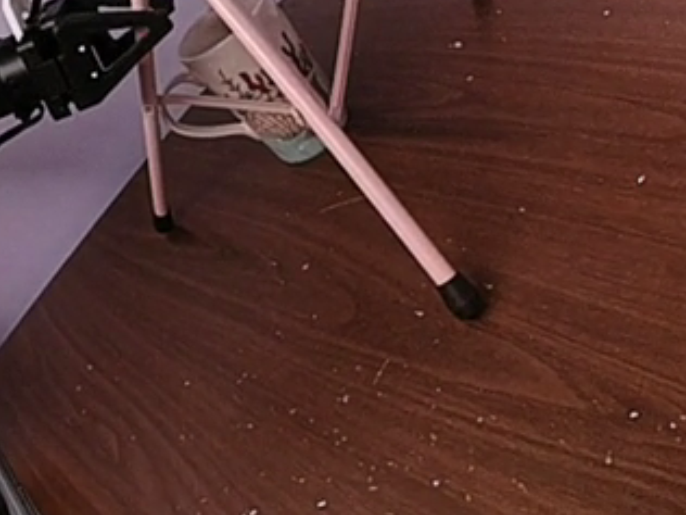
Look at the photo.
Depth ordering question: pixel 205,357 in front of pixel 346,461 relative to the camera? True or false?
false
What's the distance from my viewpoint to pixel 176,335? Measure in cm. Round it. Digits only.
59
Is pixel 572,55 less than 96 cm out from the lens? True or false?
true
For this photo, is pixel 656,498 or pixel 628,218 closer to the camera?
pixel 656,498
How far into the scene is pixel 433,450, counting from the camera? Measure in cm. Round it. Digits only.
39
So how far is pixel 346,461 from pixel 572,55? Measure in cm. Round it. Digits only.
33
